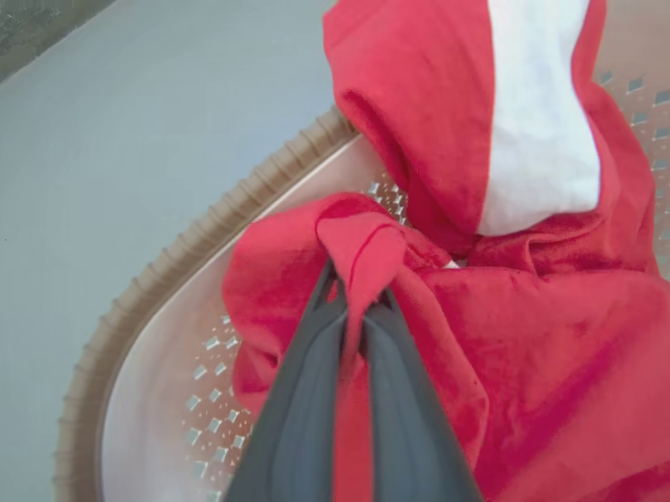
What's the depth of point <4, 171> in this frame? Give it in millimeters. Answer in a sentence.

The estimated depth of point <4, 171> from the camera is 324 mm.

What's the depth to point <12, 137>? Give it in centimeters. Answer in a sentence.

From where the picture was taken, point <12, 137> is about 33.2 cm away.

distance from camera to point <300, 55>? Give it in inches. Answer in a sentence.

From the lens, point <300, 55> is about 12.2 in away.

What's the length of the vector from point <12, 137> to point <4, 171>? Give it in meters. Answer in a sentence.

distance from point <12, 137> to point <4, 171> is roughly 0.038 m

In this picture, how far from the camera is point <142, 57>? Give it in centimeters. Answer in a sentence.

The estimated depth of point <142, 57> from the camera is 33.1 cm.

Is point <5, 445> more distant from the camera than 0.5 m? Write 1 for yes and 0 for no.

0

